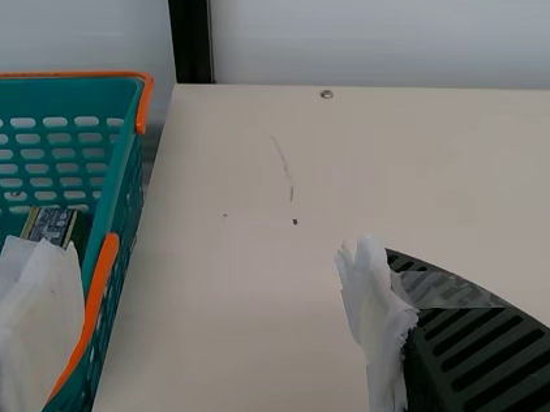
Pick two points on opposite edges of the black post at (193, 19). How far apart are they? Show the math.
True size ~ 4.3 cm
Edges: (169, 21), (210, 19)
Size in pixels = sqrt((210 - 169)**2 + (21 - 19)**2) = 41 px
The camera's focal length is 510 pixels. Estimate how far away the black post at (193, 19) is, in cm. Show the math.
Depth = focal length * true size / size in pixels = 510 * 4.3 / 41 = 53.5 cm
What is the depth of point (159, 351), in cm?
35.2
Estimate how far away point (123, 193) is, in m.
0.376
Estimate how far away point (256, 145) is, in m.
0.503
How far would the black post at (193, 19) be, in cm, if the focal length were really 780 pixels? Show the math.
Depth = focal length * true size / size in pixels = 780 * 4.3 / 41 = 81.8 cm
